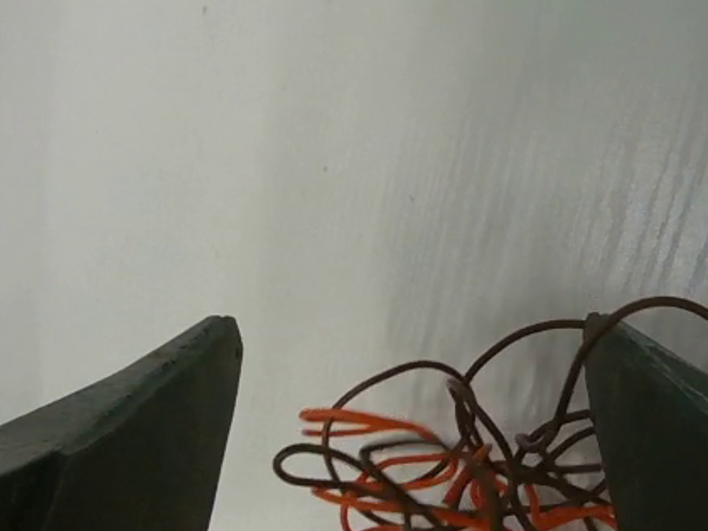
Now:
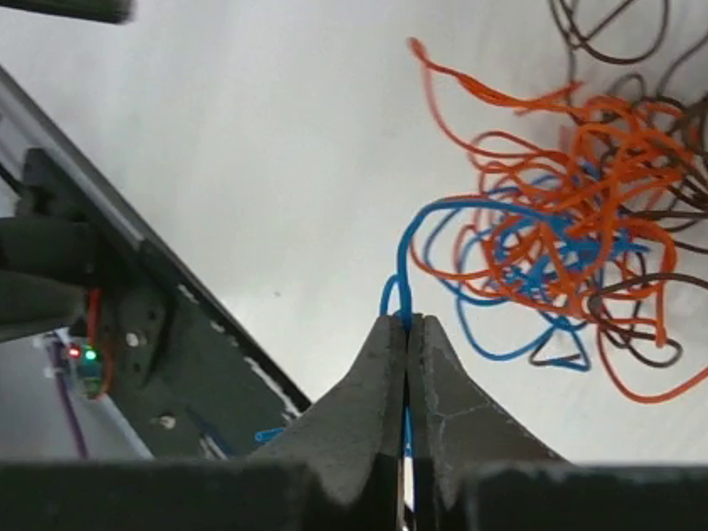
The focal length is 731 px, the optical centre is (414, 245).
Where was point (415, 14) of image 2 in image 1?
[215, 242]
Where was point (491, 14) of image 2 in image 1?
[287, 229]
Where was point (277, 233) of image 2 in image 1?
hidden
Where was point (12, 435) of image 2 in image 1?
out of view
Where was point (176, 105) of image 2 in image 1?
[11, 380]
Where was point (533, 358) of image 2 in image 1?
out of view
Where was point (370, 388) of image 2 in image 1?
on the gripper
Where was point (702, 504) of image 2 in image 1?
on the gripper
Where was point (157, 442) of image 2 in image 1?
out of view
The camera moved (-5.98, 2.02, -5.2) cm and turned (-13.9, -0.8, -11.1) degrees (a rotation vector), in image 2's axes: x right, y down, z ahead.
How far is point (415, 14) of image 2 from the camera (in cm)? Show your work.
Match in image 1: (215, 242)
Lens distortion: small
Without the rotation = (215, 242) rotated by (13.9, 0.8, 11.1) degrees = (241, 23)
Disparity in x = 241 − 415 = -174 px
Pixels from centre = 241 − 414 = -173 px
Depth = (focal length × move right − pixels from centre × move ahead) ÷ disparity = (731 × (-5.98) − (-173) × (-5.2)) ÷ (-174) = (-4371.38 − 899.6) ÷ (-174) = -5270.98 ÷ (-174) = 30.3 cm
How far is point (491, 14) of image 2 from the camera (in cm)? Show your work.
Match in image 1: (287, 229)
Lens distortion: small
Without the rotation = (287, 229) rotated by (13.9, 0.8, 11.1) degrees = (316, 24)
Disparity in x = 316 − 491 = -175 px
Pixels from centre = 316 − 414 = -98 px
Depth = (focal length × move right − pixels from centre × move ahead) ÷ disparity = (731 × (-5.98) − (-98) × (-5.2)) ÷ (-175) = (-4371.38 − 509.6) ÷ (-175) = -4880.98 ÷ (-175) = 27.9 cm
